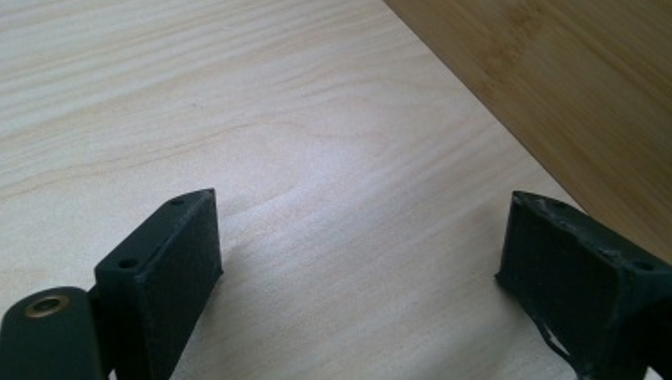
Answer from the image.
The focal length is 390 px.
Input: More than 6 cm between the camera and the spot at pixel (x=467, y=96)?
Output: yes
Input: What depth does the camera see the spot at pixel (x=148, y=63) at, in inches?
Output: Depth: 5 in.
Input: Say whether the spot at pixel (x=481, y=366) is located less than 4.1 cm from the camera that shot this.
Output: no
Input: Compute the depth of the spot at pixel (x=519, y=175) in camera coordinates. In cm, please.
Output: I'd estimate 12 cm.
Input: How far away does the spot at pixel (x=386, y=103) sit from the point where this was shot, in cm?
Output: Maybe 13 cm.
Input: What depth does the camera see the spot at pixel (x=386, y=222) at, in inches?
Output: The depth is 4 in.
